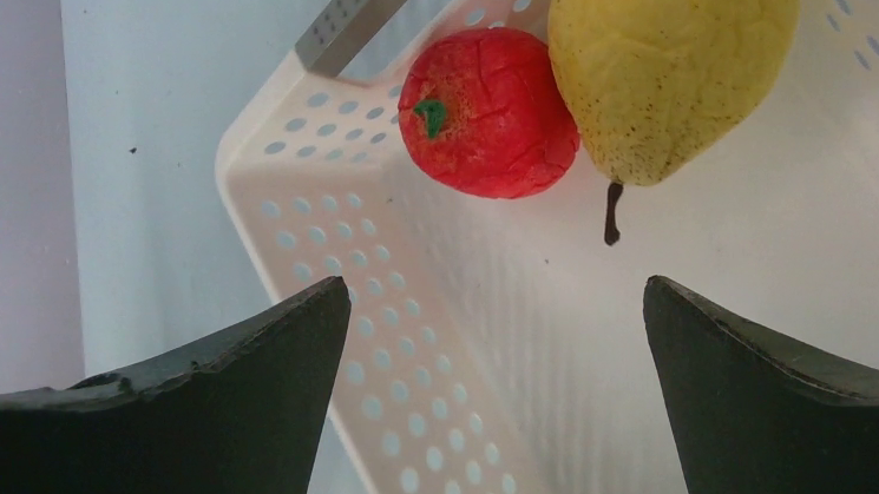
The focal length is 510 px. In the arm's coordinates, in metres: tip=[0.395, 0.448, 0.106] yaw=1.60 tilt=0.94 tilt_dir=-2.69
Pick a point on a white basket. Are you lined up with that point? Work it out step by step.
White basket: pixel (821, 224)
Where the gripper would land, going straight down: (584, 264)
Offset right in the picture ~ 0.086 m
Offset up in the picture ~ 0.019 m
Picture right, in the arm's axes = (cos(yaw), sin(yaw)) = (cos(1.60), sin(1.60)) = (-0.029, 1.000)
Picture up, in the arm's axes = (-sin(yaw), cos(yaw)) = (-1.000, -0.029)
Move = offset right * picture right + offset up * picture up = 0.086 * (-0.029, 1.000) + 0.019 * (-1.000, -0.029) = (-0.021, 0.085) m
Goal = tip + move = (0.395, 0.448) + (-0.021, 0.085) = (0.374, 0.533) m
Distance to move = sqrt((-0.021)**2 + 0.085**2) = 0.088 m
Lined up (within 0.02 m)? 0.088 >= 0.02, so no
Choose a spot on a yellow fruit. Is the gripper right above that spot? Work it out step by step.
Yellow fruit: pixel (675, 17)
Where the gripper would land, going straight down: (584, 264)
Offset right in the picture ~ 0.048 m
Offset up in the picture ~ 0.073 m
Picture right, in the arm's axes = (cos(yaw), sin(yaw)) = (cos(1.60), sin(1.60)) = (-0.029, 1.000)
Picture up, in the arm's axes = (-sin(yaw), cos(yaw)) = (-1.000, -0.029)
Move = offset right * picture right + offset up * picture up = 0.048 * (-0.029, 1.000) + 0.073 * (-1.000, -0.029) = (-0.074, 0.046) m
Goal = tip + move = (0.395, 0.448) + (-0.074, 0.046) = (0.321, 0.494) m
Distance to move = sqrt((-0.074)**2 + 0.046**2) = 0.087 m
Lined up (within 0.02 m)? 0.087 >= 0.02, so no
